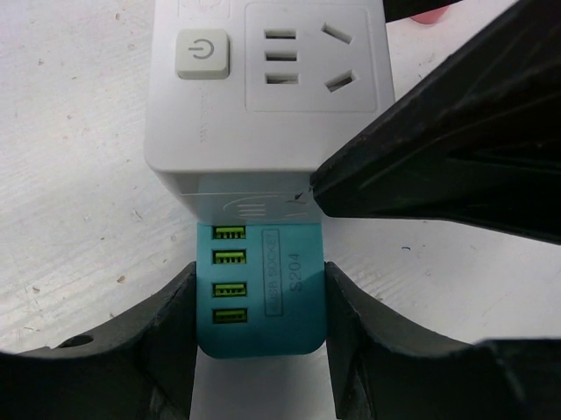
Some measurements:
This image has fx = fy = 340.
The Euclidean distance from the gripper fingertips to the teal plastic power strip is 22 millimeters.
